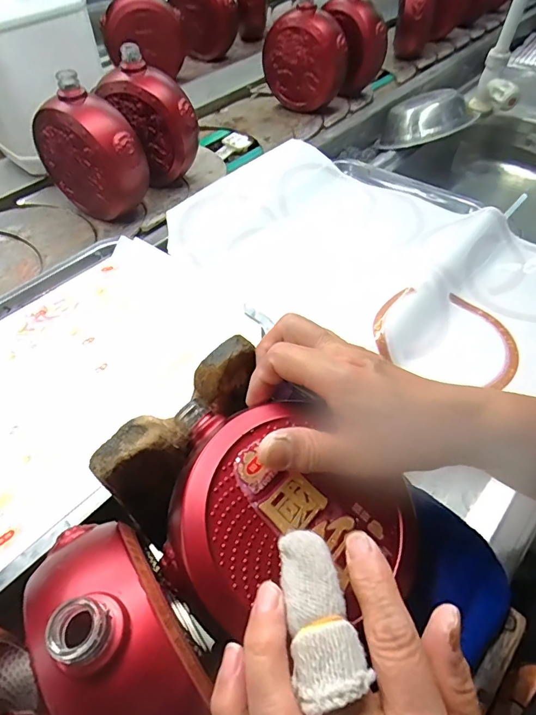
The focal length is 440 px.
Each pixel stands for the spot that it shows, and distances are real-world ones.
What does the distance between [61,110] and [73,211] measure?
0.13m

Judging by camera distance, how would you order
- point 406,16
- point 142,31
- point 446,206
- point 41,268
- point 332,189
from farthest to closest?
point 406,16
point 142,31
point 332,189
point 446,206
point 41,268

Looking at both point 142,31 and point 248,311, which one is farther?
point 142,31

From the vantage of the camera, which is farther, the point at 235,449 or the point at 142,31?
the point at 142,31

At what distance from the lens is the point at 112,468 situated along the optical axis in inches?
9.32

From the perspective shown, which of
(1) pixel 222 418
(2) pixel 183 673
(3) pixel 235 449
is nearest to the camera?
(2) pixel 183 673

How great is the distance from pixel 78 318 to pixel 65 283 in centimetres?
5.3

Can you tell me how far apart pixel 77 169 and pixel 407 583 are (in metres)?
0.54

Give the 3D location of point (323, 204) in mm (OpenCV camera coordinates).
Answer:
(81, -223, 641)

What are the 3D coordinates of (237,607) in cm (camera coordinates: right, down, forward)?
(-1.4, 11.8, 20.7)

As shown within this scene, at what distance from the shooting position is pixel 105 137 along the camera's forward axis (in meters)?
0.48

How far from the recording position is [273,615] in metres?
0.18

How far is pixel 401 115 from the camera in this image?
2.444 feet

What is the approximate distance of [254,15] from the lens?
3.178 feet

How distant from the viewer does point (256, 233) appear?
578 millimetres

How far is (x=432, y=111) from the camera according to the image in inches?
26.98

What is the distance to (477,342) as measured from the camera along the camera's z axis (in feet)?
1.49

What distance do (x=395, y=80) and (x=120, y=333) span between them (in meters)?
0.84

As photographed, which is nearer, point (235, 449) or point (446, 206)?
point (235, 449)

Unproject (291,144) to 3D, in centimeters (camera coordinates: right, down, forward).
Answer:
(3.6, -32.4, 66.8)

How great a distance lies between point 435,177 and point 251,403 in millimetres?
714

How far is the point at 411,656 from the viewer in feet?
0.55

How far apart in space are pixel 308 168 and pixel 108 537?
58.1 centimetres
